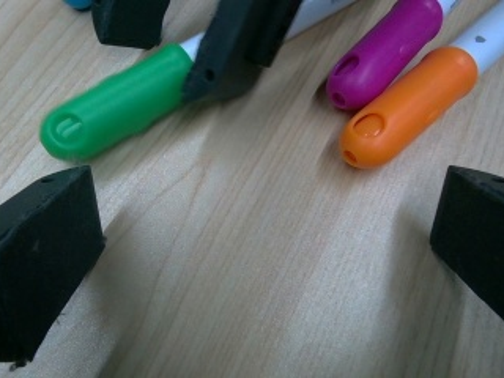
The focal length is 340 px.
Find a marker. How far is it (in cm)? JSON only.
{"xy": [388, 123], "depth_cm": 9.1}
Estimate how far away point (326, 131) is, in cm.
10.9
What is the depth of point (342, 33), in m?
0.125
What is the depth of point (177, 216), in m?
0.098
